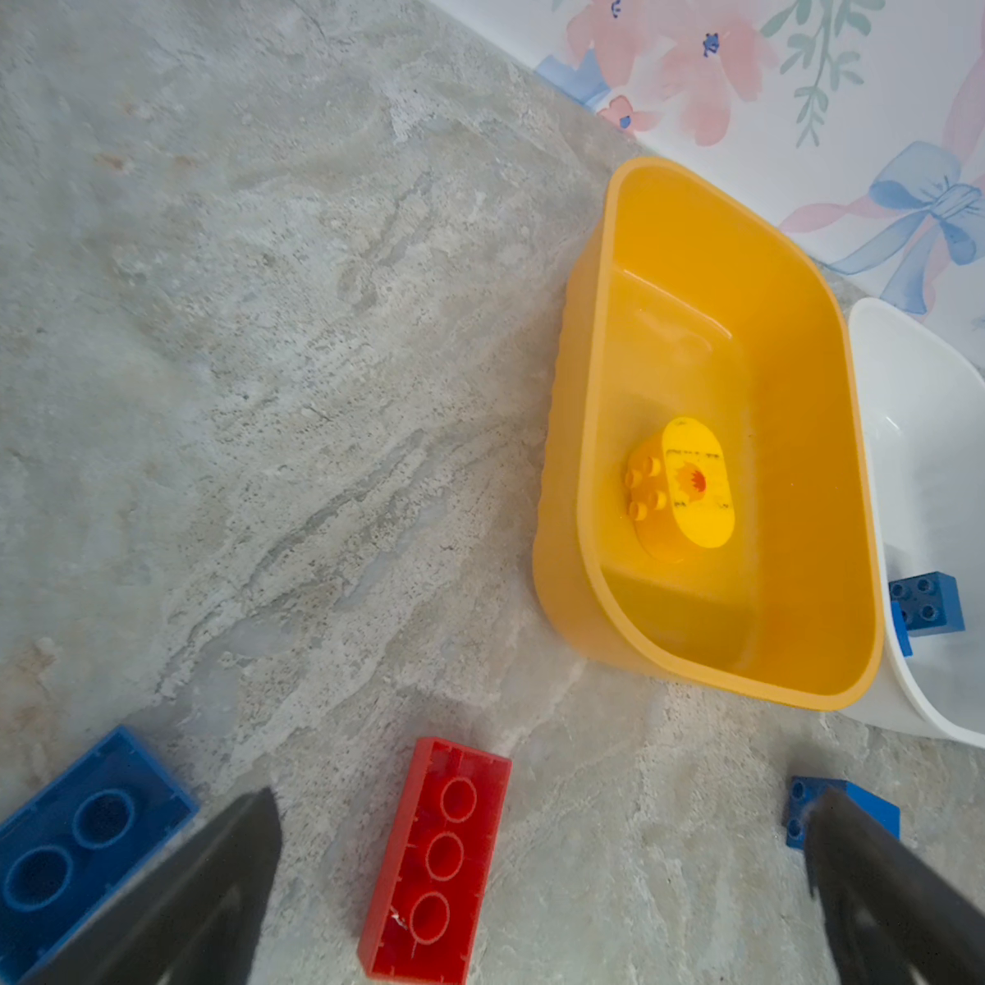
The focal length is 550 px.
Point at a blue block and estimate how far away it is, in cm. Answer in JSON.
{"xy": [15, 897], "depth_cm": 13.5}
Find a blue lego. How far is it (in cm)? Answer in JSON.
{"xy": [923, 593], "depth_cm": 34.5}
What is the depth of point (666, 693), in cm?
26.7
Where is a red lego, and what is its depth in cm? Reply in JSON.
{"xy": [419, 928], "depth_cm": 17.5}
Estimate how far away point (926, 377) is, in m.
0.39
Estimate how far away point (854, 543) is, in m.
0.27
